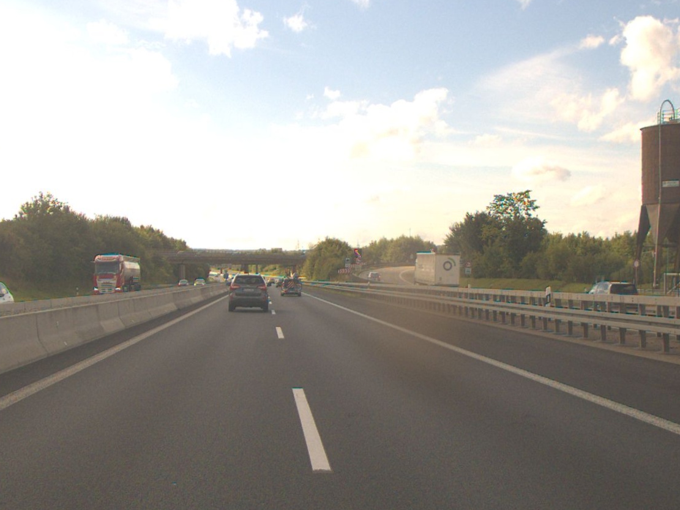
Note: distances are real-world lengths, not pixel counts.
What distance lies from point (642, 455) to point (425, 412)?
3.10m

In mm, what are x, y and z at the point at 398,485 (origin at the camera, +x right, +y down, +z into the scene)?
(434, 1635, 7360)

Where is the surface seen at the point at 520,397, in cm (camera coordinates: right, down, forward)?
(235, 177, 1291)

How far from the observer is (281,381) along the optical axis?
14854mm

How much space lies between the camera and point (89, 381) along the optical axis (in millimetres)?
14178

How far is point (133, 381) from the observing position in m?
14.3

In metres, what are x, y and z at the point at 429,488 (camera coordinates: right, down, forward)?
(0.66, 1.65, 7.33)

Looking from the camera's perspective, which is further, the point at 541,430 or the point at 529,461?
the point at 541,430

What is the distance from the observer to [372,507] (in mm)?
6620

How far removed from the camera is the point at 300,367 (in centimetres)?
1698

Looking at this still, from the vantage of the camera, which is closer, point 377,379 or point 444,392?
point 444,392

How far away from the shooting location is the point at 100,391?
518 inches

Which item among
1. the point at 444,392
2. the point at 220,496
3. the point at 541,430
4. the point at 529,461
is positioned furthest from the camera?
the point at 444,392

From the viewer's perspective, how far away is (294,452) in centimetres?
869

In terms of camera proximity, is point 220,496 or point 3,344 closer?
point 220,496

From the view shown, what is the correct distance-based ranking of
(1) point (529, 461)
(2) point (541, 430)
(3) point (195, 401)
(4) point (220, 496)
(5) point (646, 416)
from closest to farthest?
(4) point (220, 496) → (1) point (529, 461) → (2) point (541, 430) → (5) point (646, 416) → (3) point (195, 401)

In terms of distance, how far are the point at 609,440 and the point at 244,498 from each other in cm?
427

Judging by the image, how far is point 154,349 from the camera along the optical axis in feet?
68.8

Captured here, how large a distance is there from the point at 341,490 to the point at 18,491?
7.62 feet

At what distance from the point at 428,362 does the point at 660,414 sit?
285 inches

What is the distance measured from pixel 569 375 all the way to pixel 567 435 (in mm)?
6400

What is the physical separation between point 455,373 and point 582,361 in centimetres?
379

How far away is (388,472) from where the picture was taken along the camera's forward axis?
7876 millimetres
